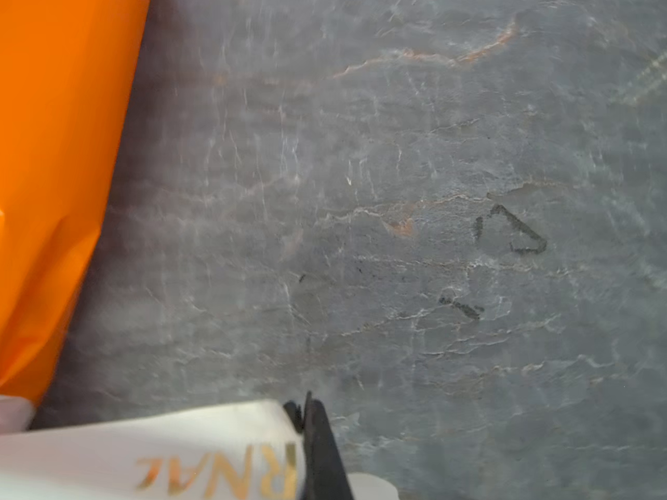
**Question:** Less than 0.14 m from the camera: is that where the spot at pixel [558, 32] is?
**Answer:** No

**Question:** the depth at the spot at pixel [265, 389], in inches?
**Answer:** 8.2 in

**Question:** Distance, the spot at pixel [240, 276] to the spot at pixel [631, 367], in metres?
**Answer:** 0.246 m

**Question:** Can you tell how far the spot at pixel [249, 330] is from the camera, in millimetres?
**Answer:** 215 mm

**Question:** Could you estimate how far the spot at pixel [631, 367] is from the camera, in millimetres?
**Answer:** 238 mm

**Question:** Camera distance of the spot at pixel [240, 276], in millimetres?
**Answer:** 224 mm

